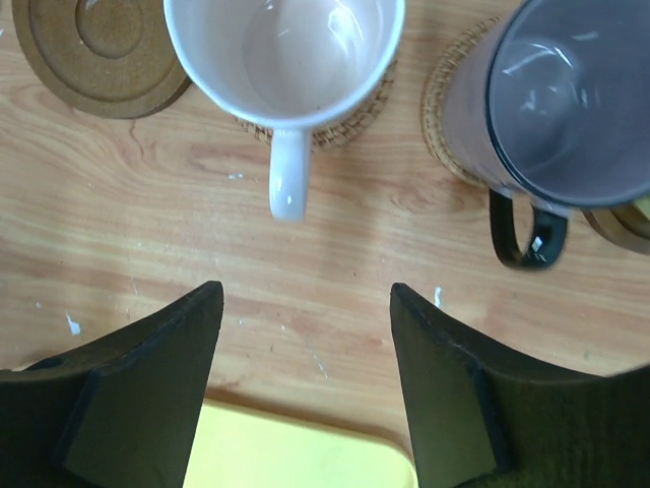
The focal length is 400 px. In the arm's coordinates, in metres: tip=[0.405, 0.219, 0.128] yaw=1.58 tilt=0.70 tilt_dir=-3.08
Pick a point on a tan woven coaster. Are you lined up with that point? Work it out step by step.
Tan woven coaster: pixel (330, 136)
Going straight down, the gripper lands at: (319, 243)
Error right in the image ≈ 0.007 m
Error up in the image ≈ 0.067 m
Image right, in the arm's axes = (cos(yaw), sin(yaw)) = (cos(1.58), sin(1.58)) = (-0.009, 1.000)
Image up, in the arm's axes = (-sin(yaw), cos(yaw)) = (-1.000, -0.009)
Move = error right · image right + error up · image up = 0.007 · (-0.009, 1.000) + 0.067 · (-1.000, -0.009) = (-0.067, 0.006) m
Goal = tip + move = (0.405, 0.219) + (-0.067, 0.006) = (0.338, 0.225) m
Distance to move = √((-0.067)² + 0.006²) = 0.067 m
Lined up (within 0.02 m)? 0.067 ≥ 0.02, so no
